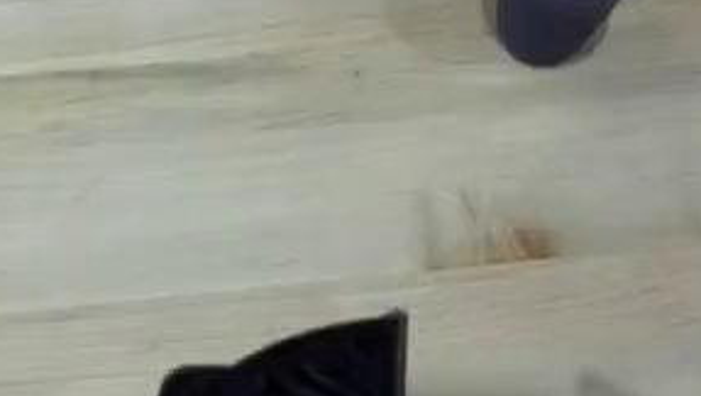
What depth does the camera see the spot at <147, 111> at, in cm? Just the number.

52.4

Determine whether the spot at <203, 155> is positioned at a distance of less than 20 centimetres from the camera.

No

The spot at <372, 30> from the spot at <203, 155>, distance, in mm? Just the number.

123

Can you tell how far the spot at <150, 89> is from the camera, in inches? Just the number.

20.8

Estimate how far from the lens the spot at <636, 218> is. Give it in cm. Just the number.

50.0

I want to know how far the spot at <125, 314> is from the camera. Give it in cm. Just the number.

49.2

